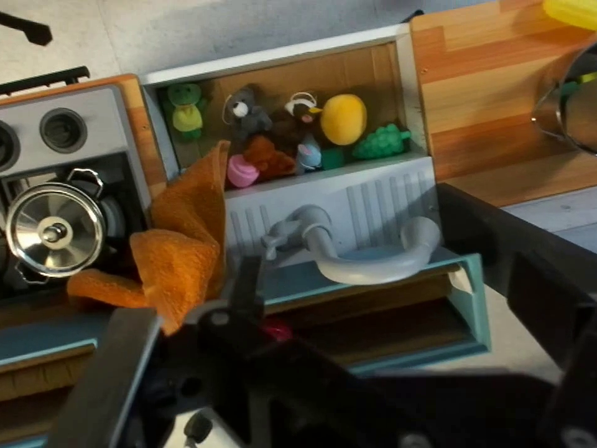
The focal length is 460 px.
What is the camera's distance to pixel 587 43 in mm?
525

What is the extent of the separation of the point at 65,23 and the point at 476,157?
97.2 cm

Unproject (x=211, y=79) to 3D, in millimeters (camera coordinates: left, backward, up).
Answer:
(108, -577, 182)

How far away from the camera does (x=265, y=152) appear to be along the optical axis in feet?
1.898

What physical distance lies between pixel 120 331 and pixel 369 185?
0.467 metres

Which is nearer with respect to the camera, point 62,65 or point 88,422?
point 88,422

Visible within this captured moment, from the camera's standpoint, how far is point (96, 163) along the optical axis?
0.523 meters

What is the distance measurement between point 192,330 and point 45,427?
40.9cm

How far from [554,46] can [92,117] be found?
538 mm

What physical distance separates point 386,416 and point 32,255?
0.526 meters

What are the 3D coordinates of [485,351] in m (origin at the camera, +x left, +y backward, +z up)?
(-0.177, -0.426, -0.121)

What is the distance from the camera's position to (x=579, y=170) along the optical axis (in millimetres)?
558

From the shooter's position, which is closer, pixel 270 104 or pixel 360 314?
pixel 360 314

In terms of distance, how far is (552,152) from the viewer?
1.813 feet

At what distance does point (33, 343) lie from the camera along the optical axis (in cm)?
43.3

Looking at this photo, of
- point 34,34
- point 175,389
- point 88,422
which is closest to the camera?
point 88,422

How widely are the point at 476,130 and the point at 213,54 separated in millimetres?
727

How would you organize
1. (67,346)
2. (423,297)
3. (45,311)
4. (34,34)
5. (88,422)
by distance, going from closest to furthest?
(88,422), (67,346), (423,297), (45,311), (34,34)

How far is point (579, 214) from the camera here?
0.487 meters

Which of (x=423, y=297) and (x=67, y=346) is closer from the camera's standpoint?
(x=67, y=346)

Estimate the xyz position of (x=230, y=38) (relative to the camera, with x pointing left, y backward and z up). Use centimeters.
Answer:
(15.7, -106.7, 43.0)

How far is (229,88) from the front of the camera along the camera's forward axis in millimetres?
585

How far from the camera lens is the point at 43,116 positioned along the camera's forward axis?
514mm
